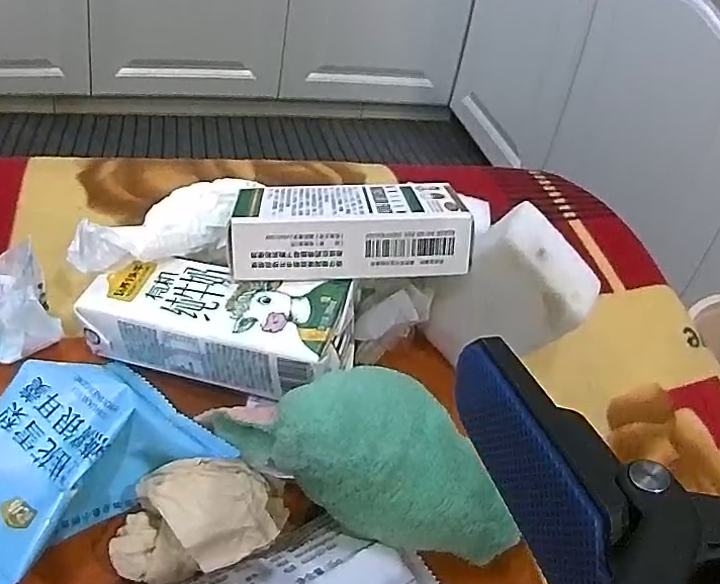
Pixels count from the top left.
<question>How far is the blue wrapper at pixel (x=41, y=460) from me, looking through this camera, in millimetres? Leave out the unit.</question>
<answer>209</answer>
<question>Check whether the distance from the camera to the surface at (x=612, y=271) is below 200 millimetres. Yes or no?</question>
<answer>No</answer>
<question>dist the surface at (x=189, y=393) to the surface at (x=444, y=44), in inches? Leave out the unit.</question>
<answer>55.0</answer>
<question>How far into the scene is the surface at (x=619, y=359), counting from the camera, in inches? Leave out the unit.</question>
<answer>14.1</answer>
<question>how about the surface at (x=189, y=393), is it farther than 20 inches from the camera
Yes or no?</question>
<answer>No</answer>
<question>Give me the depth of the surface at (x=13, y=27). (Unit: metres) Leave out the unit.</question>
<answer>1.142</answer>
